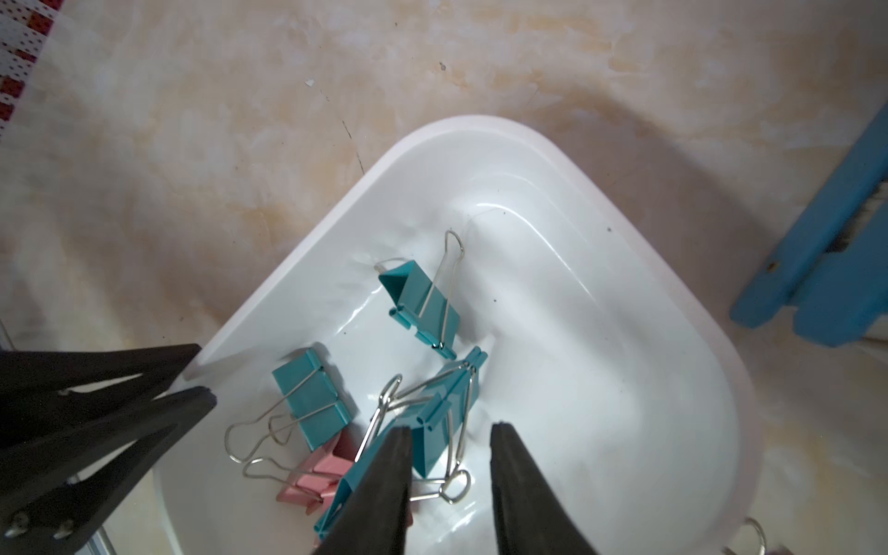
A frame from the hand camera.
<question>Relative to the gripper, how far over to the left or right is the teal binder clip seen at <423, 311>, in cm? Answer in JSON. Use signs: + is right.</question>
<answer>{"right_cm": -1.2}</answer>
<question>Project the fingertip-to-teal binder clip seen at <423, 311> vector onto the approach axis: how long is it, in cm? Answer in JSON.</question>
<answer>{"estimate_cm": 6.2}</answer>
